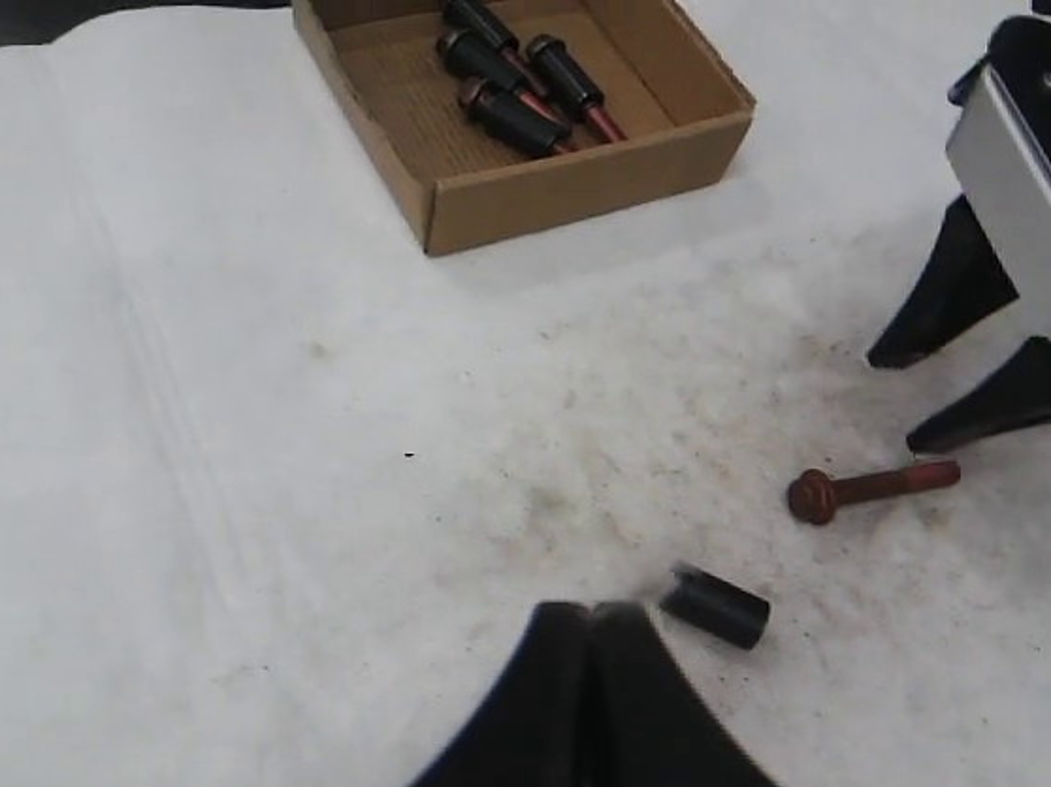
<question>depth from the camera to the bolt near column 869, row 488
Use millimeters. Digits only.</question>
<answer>345</answer>
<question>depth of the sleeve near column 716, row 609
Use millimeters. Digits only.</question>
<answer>303</answer>
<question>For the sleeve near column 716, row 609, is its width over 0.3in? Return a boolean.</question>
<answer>True</answer>
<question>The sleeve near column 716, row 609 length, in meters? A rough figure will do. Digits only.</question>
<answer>0.03</answer>
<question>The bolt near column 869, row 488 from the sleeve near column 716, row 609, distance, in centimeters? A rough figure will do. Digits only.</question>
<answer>8</answer>
